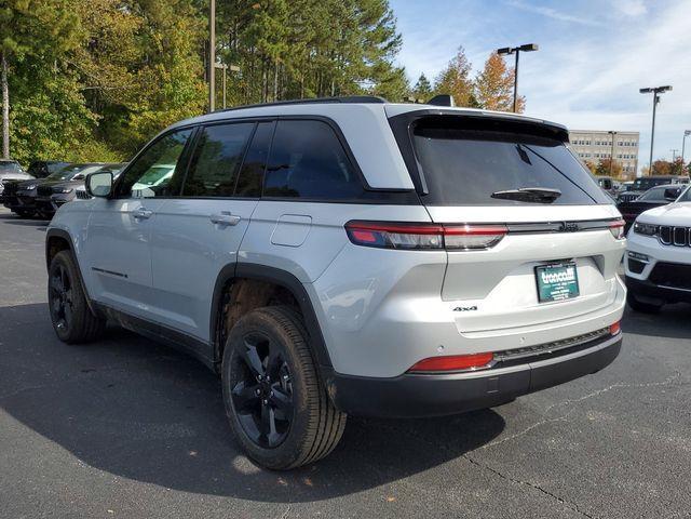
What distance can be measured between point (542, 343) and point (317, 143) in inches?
56.7

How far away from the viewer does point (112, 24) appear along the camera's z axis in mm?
32625

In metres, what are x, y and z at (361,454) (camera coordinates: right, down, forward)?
(0.08, 1.04, 3.29)

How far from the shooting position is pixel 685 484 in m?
3.00

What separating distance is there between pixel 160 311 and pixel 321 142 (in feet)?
5.62

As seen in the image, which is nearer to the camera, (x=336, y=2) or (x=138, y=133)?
(x=138, y=133)

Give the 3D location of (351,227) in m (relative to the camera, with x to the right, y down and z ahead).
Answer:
(0.03, -0.14, 2.66)

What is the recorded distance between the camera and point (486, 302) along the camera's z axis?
2678 millimetres

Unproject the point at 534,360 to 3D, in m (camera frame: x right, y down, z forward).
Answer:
(0.87, 0.46, 2.83)

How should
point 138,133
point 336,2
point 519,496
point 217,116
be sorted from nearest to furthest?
1. point 519,496
2. point 217,116
3. point 138,133
4. point 336,2

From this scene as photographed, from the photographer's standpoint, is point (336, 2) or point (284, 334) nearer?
point (284, 334)

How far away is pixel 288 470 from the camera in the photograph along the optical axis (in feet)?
10.0

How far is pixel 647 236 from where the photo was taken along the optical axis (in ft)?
21.7

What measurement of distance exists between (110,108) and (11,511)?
41.7 meters

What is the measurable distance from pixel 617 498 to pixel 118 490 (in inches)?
91.0

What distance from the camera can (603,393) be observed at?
432 cm

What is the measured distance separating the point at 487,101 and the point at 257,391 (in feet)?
143

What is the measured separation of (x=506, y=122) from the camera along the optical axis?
3111 millimetres

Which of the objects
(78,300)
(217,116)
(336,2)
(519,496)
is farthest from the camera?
(336,2)

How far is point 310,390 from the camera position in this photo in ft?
9.21

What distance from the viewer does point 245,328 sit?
124 inches

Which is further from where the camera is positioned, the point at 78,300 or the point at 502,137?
the point at 78,300

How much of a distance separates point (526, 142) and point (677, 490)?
6.05 ft
